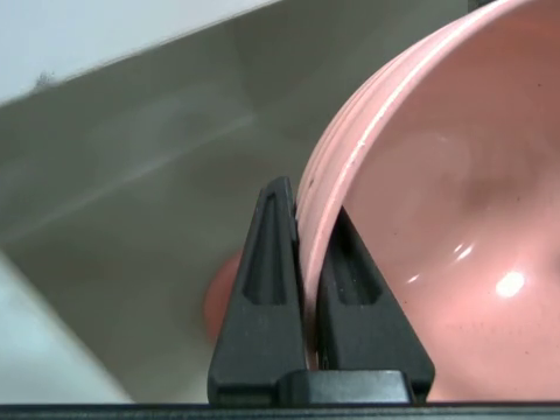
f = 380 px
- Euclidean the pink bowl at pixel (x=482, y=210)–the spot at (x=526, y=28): 74 millimeters
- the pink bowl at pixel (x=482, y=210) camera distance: 163 millimeters
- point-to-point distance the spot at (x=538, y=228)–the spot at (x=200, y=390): 293 millimeters
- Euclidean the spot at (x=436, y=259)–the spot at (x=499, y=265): 27 millimeters
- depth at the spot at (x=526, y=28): 113 millimeters
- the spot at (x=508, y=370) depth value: 151 millimeters
